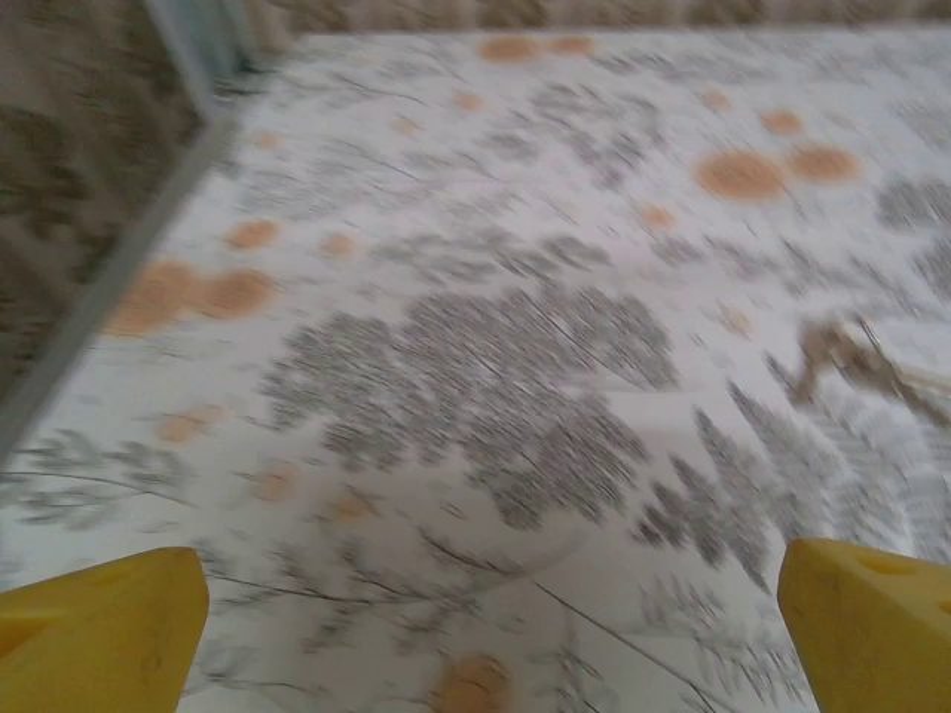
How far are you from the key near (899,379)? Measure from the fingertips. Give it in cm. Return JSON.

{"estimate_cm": 18.6}

